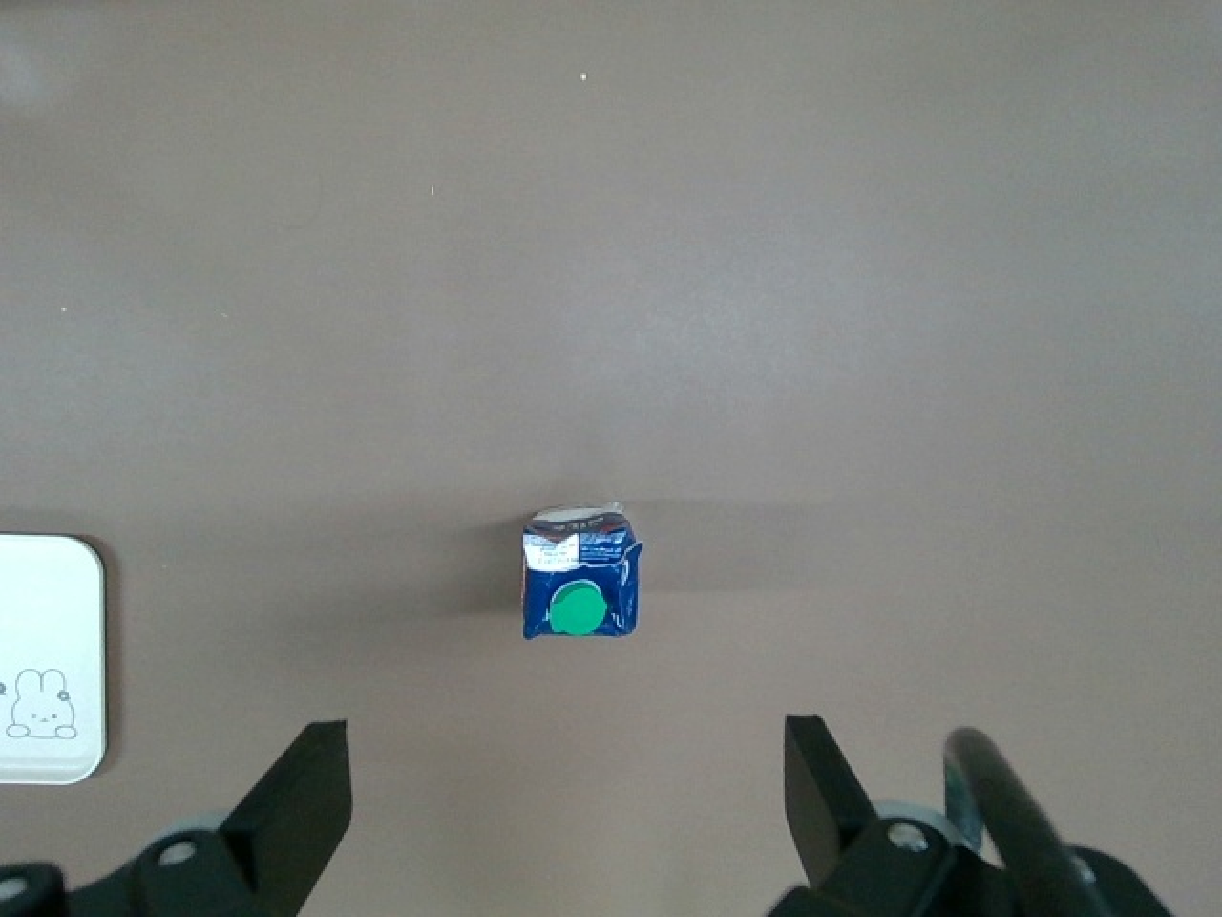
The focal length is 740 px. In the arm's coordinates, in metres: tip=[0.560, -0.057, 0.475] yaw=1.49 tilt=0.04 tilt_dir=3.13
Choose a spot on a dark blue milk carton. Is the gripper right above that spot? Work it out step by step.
Dark blue milk carton: at (579, 549)
Spot straight below the gripper: (599, 489)
Gap right in the picture ≈ -0.010 m
Gap up in the picture ≈ -0.013 m
Picture right, in the arm's axes = (cos(yaw), sin(yaw)) = (cos(1.49), sin(1.49)) = (0.081, 0.997)
Picture up, in the arm's axes = (-sin(yaw), cos(yaw)) = (-0.997, 0.081)
Move = gap right × picture right + gap up × picture up = -0.010 × (0.081, 0.997) + (-0.013) × (-0.997, 0.081) = (0.012, -0.011) m
Goal = tip + move = (0.560, -0.057) + (0.012, -0.011) = (0.572, -0.068) m
Length of the move = √(0.012² + (-0.011)²) = 0.016 m
Lined up (within 0.02 m)? 0.016 < 0.02, so yes
